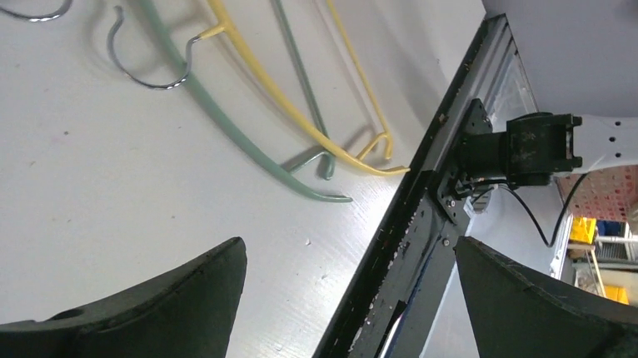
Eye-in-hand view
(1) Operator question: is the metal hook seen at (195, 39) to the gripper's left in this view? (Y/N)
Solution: Y
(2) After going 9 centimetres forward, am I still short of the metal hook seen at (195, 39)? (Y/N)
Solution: Y
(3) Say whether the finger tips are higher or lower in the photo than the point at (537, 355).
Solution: higher
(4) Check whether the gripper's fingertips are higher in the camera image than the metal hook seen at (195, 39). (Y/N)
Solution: N
